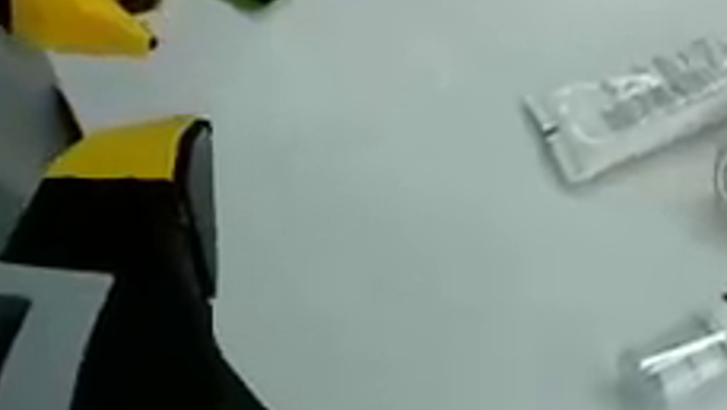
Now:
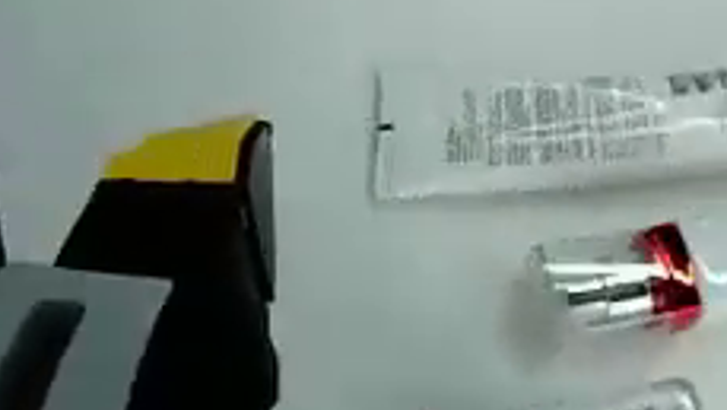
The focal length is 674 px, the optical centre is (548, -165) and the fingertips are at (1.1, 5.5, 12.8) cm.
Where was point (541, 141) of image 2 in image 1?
[679, 93]
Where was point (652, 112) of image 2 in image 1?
out of view
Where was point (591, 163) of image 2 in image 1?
[722, 95]
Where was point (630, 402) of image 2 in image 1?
out of view
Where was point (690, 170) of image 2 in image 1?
out of view
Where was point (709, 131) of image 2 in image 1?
out of view
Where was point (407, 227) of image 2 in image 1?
[606, 191]
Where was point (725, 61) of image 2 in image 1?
out of view
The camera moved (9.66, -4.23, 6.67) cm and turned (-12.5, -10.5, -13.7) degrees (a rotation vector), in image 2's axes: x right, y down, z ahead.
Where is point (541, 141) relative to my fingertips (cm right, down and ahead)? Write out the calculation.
In image 1: (679, 93)
Lens distortion: large, but it has little effect on this depth
Corrected for the turn = (679, 93) rotated by (12.5, 10.5, 13.7) degrees = (752, -19)
Disparity in x = 752 - 541 = 211 px
Pixels from centre = 752 - 548 = 204 px
Depth = (focal length · move right - pixels from centre · move ahead) / disparity = (674 · 9.66 - 204 · 6.67) / 211 = (6510.84 - 1360.68) / 211 = 5150.16 / 211 = 24.4 cm
Right of the camera ≈ -0.3 cm
Down from the camera ≈ 12.0 cm
Offset = (right, down, depth) - fingertips = (-0.3, 12.0, 24.4) - (1.1, 5.5, 12.8) = (-1.4, 6.5, 11.6) cm
Between the fingers? no
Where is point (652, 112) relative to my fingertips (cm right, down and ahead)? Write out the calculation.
In image 1: out of view, so can't triangulate
Depth ≈ 25.0 cm
Right of the camera ≈ 4.1 cm
Down from the camera ≈ 11.1 cm
Offset = (right, down, depth) - fingertips = (4.1, 11.1, 25.0) - (1.1, 5.5, 12.8) = (3.0, 5.6, 12.2) cm
Between the fingers? no
